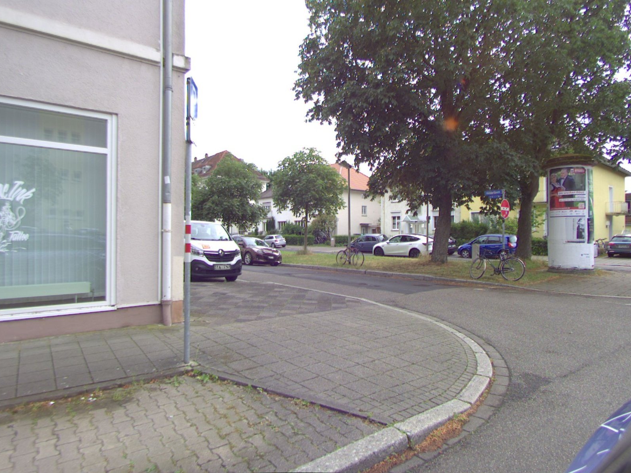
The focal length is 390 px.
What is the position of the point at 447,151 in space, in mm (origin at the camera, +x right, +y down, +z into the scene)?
(5313, -3291, 16020)

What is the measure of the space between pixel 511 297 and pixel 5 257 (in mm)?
9844

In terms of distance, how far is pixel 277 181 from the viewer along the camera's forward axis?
82.7ft

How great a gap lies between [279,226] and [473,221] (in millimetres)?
31573

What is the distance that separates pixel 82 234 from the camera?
5499 millimetres

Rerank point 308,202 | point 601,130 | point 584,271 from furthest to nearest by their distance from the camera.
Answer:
1. point 308,202
2. point 601,130
3. point 584,271

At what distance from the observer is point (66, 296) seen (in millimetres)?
5415

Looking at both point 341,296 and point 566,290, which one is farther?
point 566,290

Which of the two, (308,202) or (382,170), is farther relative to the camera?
(308,202)

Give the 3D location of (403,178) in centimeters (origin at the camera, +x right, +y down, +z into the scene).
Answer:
(372, -238, 1679)

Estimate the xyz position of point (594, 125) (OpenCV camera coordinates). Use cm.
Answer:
(1144, -441, 1655)

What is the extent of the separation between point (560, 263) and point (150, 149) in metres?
14.4

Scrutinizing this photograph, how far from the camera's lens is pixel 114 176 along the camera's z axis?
18.0ft

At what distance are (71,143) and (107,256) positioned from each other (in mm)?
1544

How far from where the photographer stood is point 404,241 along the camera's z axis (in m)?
25.4

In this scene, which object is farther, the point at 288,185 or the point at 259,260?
the point at 288,185

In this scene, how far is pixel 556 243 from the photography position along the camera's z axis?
47.7 feet

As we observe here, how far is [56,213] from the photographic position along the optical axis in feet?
17.4

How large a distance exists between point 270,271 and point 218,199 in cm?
1742

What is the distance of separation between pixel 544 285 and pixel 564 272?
10.6 feet

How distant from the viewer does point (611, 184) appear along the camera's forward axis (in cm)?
3264

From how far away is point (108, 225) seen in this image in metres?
5.42

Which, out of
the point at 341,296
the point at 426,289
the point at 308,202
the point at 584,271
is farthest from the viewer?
the point at 308,202
